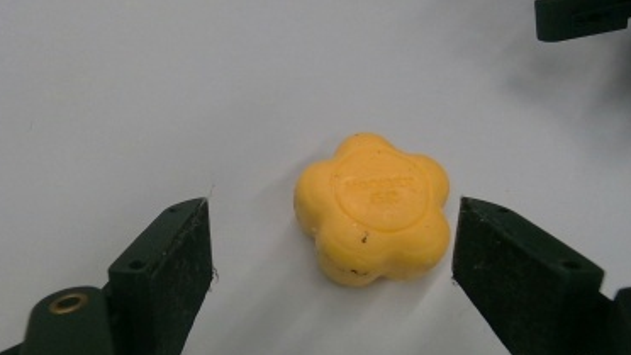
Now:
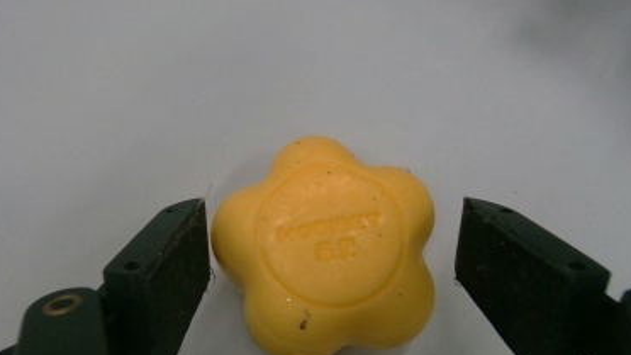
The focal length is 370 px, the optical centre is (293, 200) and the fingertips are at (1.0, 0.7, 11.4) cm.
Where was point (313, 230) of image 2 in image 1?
[369, 186]
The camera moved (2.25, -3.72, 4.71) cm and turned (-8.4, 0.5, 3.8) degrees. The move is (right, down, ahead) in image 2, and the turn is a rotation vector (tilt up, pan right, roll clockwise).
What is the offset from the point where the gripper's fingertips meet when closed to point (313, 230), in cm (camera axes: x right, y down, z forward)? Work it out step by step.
Same point in image 1: (369, 186)
Lens distortion: small
Without the rotation = (369, 186) rotated by (8.4, -0.5, -3.8) degrees = (364, 126)
Disparity in y = 126 - 230 = -104 px
Pixels from centre = 126 - 200 = -74 px
Depth = (focal length * move down - pixels from centre * move ahead) / disparity = (370 * (-3.72) - (-74) * 4.71) / (-104) = (-1376.4 - (-348.54)) / (-104) = -1027.86 / (-104) = 9.9 cm
Right of the camera = (x - centre x) * depth / focal length = (313 - 293) * 9.9 / 370 = 0.5 cm
Down from the camera = (y - centre y) * depth / focal length = (230 - 200) * 9.9 / 370 = 0.8 cm
Offset = (right, down, depth) - fingertips = (0.5, 0.8, 9.9) - (1.0, 0.7, 11.4) = (-0.5, 0.1, -1.5) cm
Would closing now pinch that exact spot? yes
